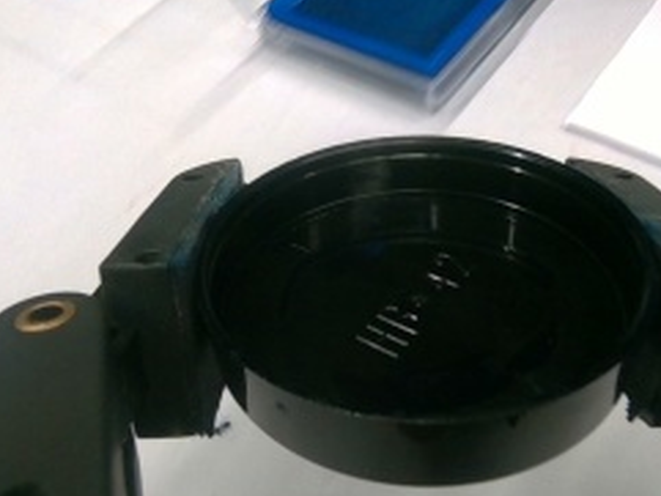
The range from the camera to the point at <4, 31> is 306mm.
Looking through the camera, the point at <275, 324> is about 92mm away.
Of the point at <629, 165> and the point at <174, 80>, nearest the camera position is the point at <629, 165>.
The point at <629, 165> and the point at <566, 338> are 118mm apart.
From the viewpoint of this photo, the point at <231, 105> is 236mm away.
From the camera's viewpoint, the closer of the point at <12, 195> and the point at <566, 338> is the point at <566, 338>.
